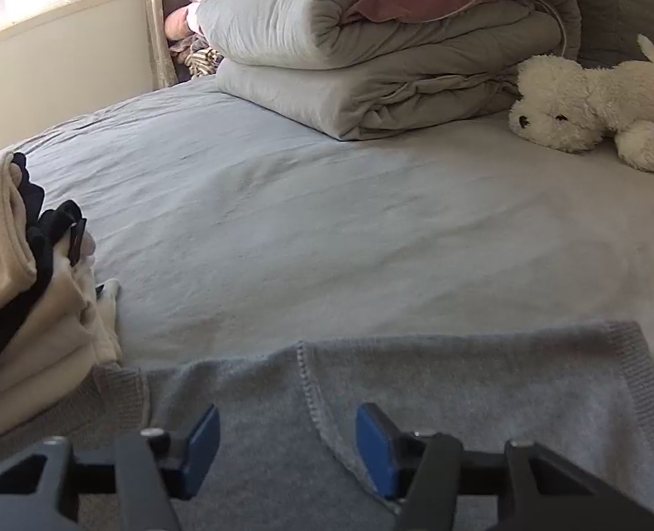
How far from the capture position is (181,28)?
64.04 inches

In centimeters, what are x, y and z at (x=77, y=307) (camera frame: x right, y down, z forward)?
(-12.5, 1.9, 20.0)

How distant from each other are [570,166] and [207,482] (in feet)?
1.398

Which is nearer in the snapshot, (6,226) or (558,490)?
(558,490)

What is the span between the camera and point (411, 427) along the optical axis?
0.184 meters

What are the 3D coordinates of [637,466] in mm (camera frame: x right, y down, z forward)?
(141, 83, 148)

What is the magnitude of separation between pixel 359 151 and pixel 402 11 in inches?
7.38

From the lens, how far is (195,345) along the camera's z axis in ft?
0.803

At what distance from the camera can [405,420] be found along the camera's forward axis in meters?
0.188

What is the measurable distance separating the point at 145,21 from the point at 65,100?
0.547 meters

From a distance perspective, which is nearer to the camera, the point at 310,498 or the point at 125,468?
the point at 125,468

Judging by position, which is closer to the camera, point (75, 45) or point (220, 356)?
point (220, 356)

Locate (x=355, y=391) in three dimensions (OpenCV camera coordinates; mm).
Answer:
(13, 58, 200)

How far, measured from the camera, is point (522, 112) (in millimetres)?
467

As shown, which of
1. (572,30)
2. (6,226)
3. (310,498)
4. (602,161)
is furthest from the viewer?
(572,30)

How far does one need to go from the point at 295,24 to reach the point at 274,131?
15.5 cm

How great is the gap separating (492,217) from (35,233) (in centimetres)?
31.2

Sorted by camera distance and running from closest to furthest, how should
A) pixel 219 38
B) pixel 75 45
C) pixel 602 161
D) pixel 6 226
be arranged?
pixel 6 226 < pixel 602 161 < pixel 219 38 < pixel 75 45

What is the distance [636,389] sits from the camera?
0.181m

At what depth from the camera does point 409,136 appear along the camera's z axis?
0.505m

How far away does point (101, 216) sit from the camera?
42.8cm

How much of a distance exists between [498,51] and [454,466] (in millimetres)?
606

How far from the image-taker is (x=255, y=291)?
282 millimetres
